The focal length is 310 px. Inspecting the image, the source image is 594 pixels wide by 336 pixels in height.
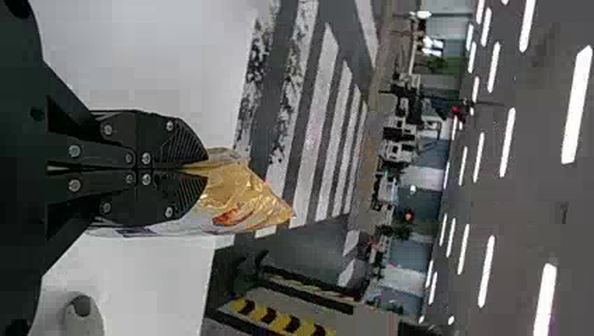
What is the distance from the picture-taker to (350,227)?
6.54 metres

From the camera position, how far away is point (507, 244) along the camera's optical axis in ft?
15.52

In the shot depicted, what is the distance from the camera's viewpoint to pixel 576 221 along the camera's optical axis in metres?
3.00

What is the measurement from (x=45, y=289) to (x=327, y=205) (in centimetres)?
428.2

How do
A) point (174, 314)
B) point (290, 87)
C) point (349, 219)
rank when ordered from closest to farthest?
point (174, 314) → point (290, 87) → point (349, 219)

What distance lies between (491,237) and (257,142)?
5332 mm

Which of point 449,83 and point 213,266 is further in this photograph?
point 449,83

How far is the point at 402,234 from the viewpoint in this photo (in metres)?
13.85

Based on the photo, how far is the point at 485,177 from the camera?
692.8 cm

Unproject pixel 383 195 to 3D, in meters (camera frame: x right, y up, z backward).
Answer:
(2.403, -0.846, -8.993)

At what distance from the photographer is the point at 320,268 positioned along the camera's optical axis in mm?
4761

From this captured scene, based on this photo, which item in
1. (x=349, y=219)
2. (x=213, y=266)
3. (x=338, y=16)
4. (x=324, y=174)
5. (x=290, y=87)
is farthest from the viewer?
(x=349, y=219)

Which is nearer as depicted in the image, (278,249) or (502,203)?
(278,249)

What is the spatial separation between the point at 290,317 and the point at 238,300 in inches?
16.85

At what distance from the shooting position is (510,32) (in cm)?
687.7

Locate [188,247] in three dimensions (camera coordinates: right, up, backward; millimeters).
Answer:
(-208, -148, -556)

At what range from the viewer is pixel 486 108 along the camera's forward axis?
785.1cm

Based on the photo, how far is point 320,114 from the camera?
3.53m

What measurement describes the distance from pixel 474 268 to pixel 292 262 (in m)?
4.86

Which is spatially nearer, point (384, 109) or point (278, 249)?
point (278, 249)

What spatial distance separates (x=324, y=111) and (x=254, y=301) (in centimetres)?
225.3

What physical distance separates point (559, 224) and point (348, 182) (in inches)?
123.36

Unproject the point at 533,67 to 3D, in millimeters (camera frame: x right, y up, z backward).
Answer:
(3850, 1649, -5020)
